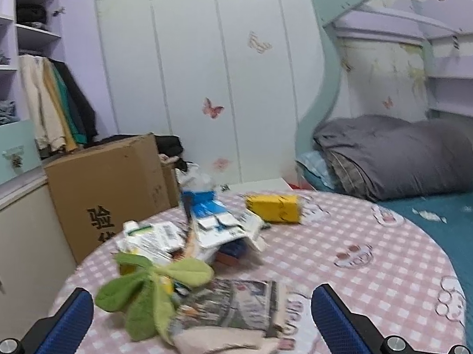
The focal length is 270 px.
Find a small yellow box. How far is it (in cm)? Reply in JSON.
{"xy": [270, 207], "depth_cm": 43.2}
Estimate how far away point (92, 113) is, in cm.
143.6
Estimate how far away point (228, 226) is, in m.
0.334
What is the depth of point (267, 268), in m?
0.340
